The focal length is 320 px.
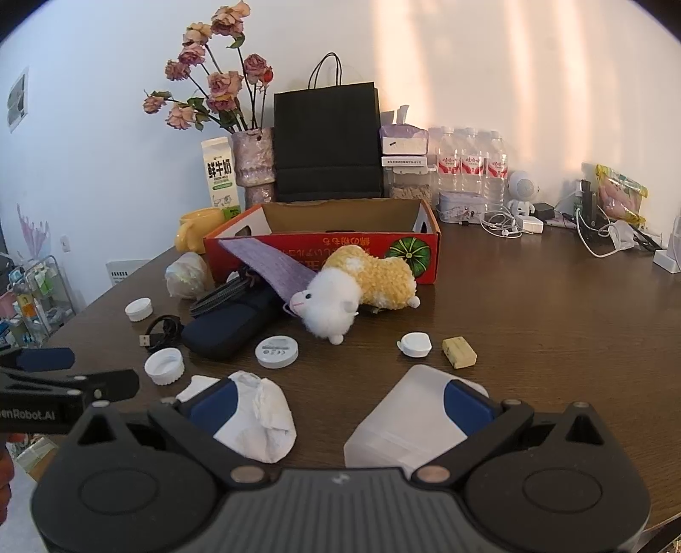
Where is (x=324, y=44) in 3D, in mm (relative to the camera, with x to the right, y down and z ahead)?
(-48, -700, 626)

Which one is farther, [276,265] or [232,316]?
[276,265]

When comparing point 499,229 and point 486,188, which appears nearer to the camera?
point 499,229

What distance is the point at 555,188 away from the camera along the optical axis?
68.8 centimetres

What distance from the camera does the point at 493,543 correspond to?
0.035 meters

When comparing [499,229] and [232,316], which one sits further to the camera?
[499,229]

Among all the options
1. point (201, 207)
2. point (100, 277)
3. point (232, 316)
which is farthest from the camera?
point (100, 277)

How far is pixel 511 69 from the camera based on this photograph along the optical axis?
556 millimetres

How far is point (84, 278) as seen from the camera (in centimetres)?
127.0

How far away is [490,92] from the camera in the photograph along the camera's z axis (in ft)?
1.994

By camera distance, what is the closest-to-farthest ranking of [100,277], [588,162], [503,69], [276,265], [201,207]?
[276,265]
[503,69]
[588,162]
[201,207]
[100,277]

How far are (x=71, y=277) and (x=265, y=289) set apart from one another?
1.727m

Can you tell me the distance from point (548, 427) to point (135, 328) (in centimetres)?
44.7

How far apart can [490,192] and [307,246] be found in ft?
1.835

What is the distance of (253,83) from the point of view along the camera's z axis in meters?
0.569

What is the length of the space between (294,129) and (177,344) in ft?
1.928

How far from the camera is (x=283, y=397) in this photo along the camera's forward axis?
0.243 m

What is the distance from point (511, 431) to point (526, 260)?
50.5 centimetres

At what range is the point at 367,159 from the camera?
0.668m

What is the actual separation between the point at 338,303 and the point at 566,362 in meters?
0.242

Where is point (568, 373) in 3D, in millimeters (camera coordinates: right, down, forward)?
(220, 64, 246)

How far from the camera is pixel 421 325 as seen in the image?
0.336 metres

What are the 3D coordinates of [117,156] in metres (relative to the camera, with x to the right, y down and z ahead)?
(-0.876, -0.588, 0.899)
